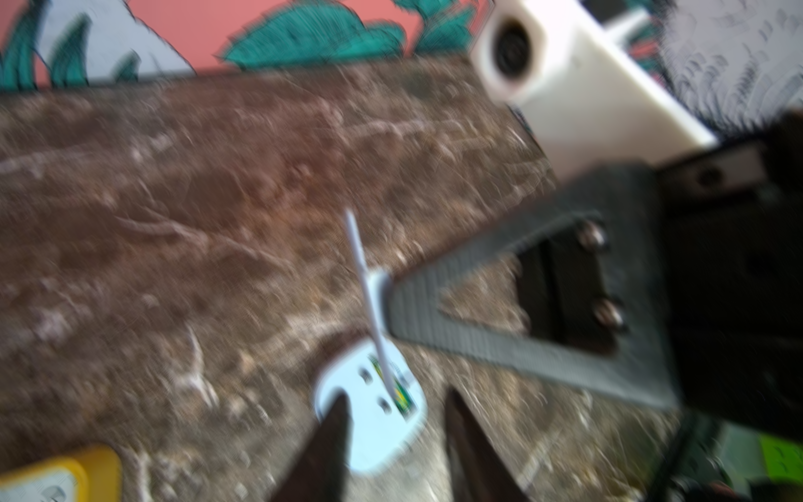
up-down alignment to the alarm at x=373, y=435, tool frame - Down: 6 inches
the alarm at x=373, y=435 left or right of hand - Left
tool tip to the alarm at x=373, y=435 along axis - 3 inches
